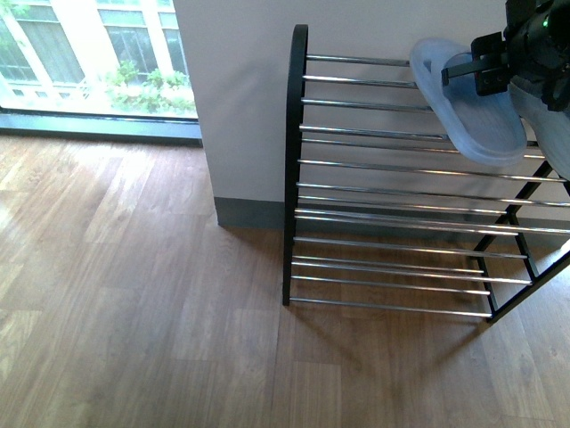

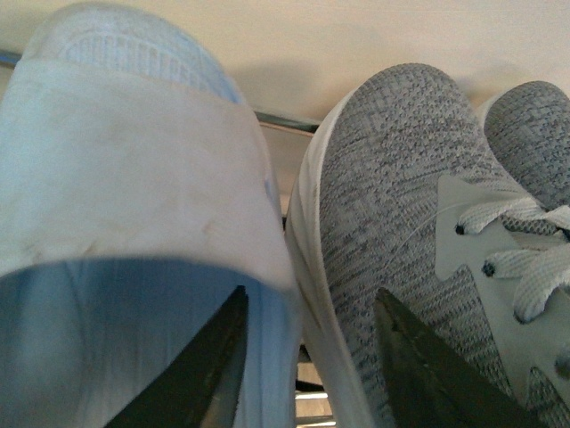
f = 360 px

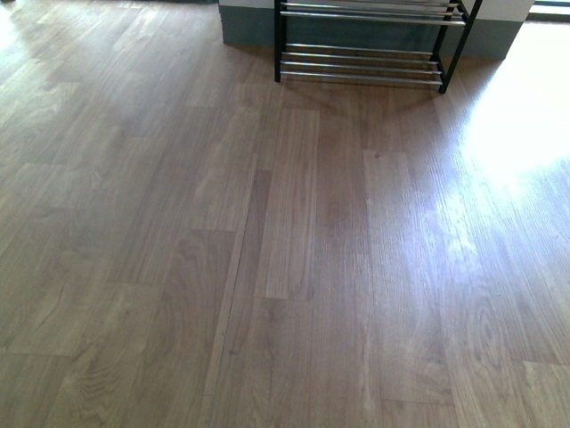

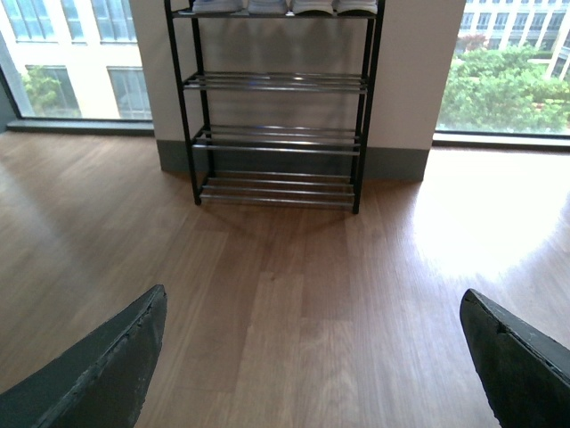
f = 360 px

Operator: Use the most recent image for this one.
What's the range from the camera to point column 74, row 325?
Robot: 73.0cm
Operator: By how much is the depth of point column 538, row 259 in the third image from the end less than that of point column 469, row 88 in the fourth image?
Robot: 135.2cm
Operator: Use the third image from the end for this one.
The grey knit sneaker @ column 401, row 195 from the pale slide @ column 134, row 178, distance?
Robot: 8.6cm
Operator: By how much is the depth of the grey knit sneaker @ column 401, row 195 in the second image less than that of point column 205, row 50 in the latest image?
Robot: 96.7cm
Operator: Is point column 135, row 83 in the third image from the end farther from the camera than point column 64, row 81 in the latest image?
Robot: no
